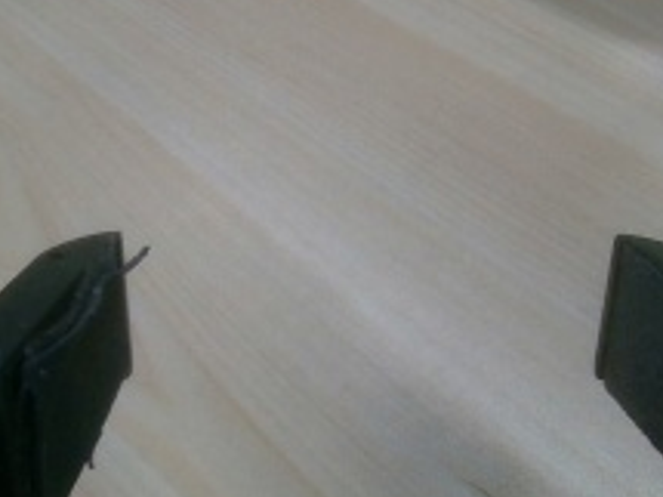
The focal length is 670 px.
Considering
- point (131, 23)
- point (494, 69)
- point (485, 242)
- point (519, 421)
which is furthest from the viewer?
point (131, 23)

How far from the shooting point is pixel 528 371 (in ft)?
0.487

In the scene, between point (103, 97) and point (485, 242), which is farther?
point (103, 97)

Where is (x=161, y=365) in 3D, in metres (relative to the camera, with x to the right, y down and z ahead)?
(-0.040, 0.027, 0.157)

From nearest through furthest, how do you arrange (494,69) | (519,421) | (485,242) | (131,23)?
(519,421) < (485,242) < (494,69) < (131,23)

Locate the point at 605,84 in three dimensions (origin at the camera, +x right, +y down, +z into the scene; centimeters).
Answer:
(7.6, -4.5, 18.7)

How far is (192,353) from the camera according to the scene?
158mm

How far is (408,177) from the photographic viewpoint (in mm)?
178

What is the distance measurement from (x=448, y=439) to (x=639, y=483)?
3.7cm

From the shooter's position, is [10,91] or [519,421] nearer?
[519,421]

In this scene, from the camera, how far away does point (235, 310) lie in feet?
0.533

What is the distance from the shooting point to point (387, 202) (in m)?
0.174

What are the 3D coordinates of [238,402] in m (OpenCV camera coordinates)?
(-0.021, 0.034, 0.151)

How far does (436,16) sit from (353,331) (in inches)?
4.26

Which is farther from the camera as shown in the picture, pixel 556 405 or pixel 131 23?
pixel 131 23

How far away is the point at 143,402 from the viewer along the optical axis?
0.502 ft

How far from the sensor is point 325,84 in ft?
0.648

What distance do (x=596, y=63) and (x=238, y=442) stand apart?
0.142 metres

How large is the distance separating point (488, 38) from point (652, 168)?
2.43 inches

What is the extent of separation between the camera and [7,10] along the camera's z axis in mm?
231

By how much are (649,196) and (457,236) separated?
0.048m

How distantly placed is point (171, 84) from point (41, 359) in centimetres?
15.1

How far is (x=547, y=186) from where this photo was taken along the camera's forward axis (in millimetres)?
172
